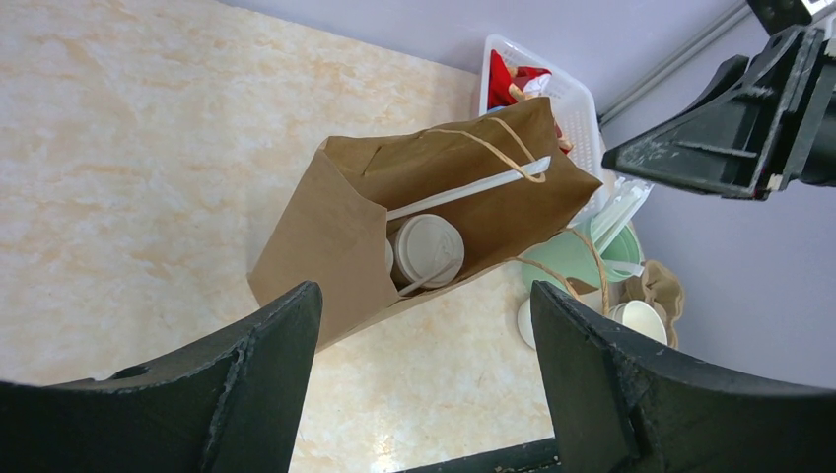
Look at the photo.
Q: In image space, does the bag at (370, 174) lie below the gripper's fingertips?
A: no
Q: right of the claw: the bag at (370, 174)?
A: no
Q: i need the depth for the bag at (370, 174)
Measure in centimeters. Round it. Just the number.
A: 34
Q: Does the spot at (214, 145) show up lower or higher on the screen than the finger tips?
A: higher
